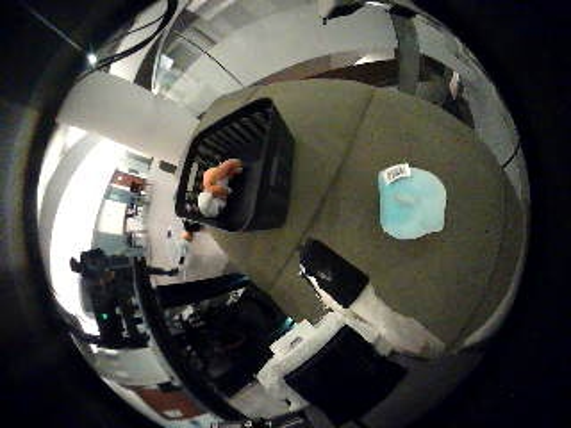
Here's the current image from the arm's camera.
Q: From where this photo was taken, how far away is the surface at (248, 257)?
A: 37.8 cm.
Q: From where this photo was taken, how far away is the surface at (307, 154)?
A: 34.0 cm.
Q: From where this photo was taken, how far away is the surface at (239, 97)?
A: 60.7 cm.
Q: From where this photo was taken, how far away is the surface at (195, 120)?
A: 102.2 cm.
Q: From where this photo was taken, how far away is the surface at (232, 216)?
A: 42.0 cm.
